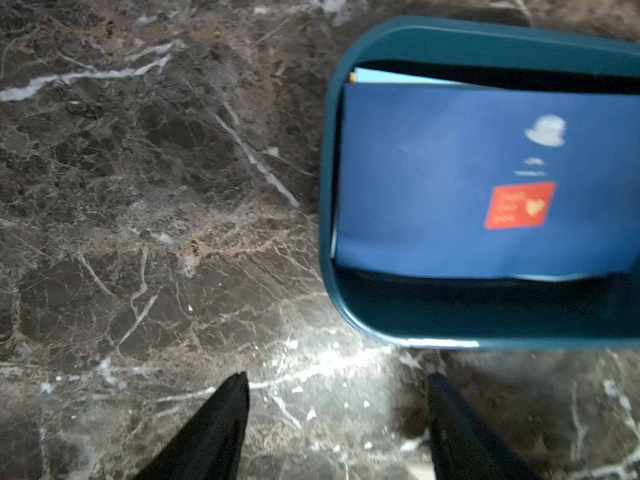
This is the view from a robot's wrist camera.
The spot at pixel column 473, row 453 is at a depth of 0.063 meters.
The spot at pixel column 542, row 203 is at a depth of 0.157 meters.
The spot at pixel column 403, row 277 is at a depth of 0.182 meters.
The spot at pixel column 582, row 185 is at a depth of 0.153 meters.
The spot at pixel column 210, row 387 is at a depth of 0.213 meters.
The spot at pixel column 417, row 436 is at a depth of 0.227 meters.
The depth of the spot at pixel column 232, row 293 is 0.208 meters.
